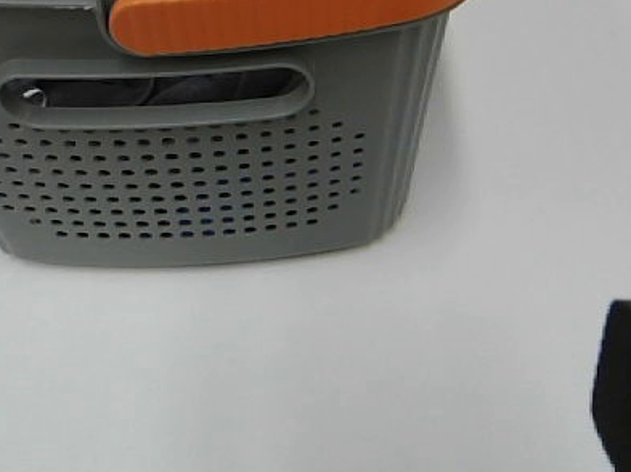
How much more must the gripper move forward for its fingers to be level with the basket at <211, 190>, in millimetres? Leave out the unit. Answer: 225
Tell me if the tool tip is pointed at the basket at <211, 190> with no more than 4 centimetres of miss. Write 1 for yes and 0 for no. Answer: 0
